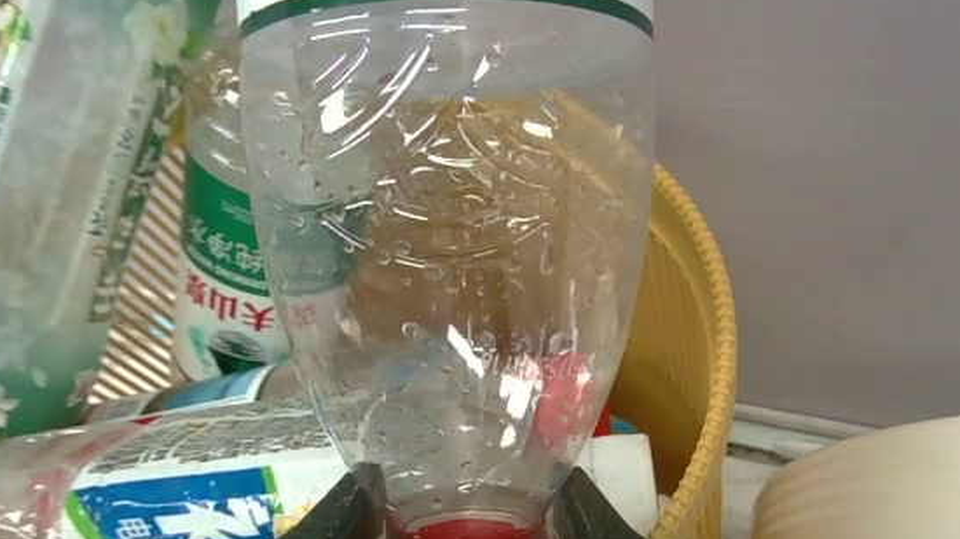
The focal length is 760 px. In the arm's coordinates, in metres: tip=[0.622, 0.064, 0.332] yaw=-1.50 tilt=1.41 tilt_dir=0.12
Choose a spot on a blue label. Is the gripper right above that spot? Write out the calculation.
Blue label: pixel (180, 524)
Where the gripper would land: (468, 478)
Error right in the picture ≈ -0.062 m
Error up in the picture ≈ -0.004 m
Picture right, in the arm's axes = (cos(yaw), sin(yaw)) = (cos(-1.50), sin(-1.50)) = (0.071, -0.997)
Picture up, in the arm's axes = (-sin(yaw), cos(yaw)) = (0.997, 0.071)
Move = error right × picture right + error up × picture up = -0.062 × (0.071, -0.997) + (-0.004) × (0.997, 0.071) = (-0.008, 0.062) m
Target = tip + move = (0.622, 0.064) + (-0.008, 0.062) = (0.614, 0.126) m
Distance to move = √((-0.008)² + 0.062²) = 0.063 m
Lined up (within 0.02 m)? 0.063 ≥ 0.02, so no
